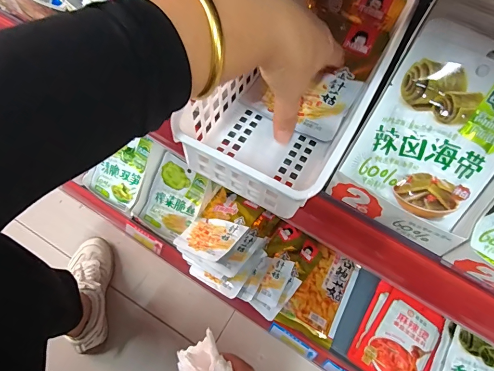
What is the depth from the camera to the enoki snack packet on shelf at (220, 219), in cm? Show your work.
Edge pixels: (243, 198), (194, 254)
Physical size across the line of sight ≈ 12.7 cm
Size in the image = √((243 − 194)² + (254 − 198)²) = 74 px
Focal length ≈ 360 px
Distance from the camera = focal length × physical size ÷ size in the image = 360 × 12.7 ÷ 74 = 61.8 cm
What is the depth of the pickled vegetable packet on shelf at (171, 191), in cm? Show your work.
Edge pixels: (187, 164), (143, 225)
Physical size across the line of sight ≈ 13.8 cm
Size in the image = √((187 − 143)² + (225 − 164)²) = 75 px
Distance from the camera = focal length × physical size ÷ size in the image = 360 × 13.8 ÷ 75 = 66.2 cm
